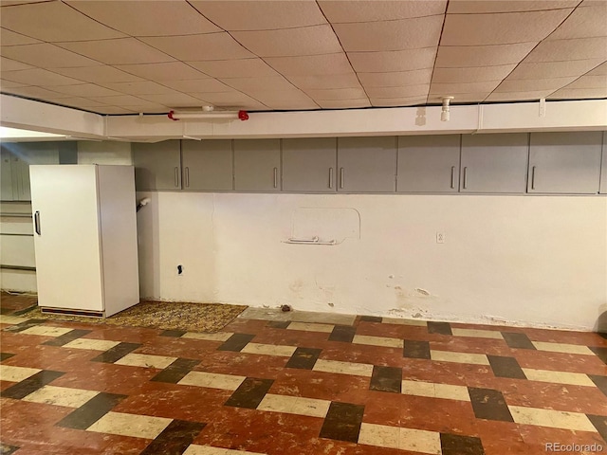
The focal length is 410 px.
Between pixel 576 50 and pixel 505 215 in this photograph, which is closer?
pixel 576 50

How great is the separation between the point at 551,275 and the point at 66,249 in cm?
536

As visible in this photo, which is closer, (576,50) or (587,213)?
(576,50)

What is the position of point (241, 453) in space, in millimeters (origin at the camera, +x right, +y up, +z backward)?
(-367, -1338, -2443)

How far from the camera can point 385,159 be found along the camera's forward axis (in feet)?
15.3

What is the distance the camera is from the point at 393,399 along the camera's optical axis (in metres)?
3.05

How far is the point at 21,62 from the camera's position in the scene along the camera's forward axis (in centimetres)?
249

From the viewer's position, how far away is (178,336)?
4.27m

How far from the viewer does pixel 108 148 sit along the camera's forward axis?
5418 millimetres

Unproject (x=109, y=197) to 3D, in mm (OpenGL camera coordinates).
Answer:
(-2239, 345, -4770)

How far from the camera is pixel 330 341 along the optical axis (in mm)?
4141

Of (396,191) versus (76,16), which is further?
(396,191)

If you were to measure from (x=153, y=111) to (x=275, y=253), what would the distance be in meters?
2.12

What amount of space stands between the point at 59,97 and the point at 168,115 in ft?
3.11

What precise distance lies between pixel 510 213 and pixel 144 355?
13.0 feet

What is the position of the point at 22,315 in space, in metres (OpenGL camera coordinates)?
(-3.36, -1.05, -4.94)

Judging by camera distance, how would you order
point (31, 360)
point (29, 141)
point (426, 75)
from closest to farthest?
point (426, 75) → point (31, 360) → point (29, 141)

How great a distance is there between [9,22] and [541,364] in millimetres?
4361

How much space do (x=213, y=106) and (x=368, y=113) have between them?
4.76ft

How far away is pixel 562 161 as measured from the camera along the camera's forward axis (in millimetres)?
4223

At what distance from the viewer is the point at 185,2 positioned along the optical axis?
1.67 metres

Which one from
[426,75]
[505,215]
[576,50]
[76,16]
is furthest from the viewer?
[505,215]

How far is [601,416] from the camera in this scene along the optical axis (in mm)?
2803
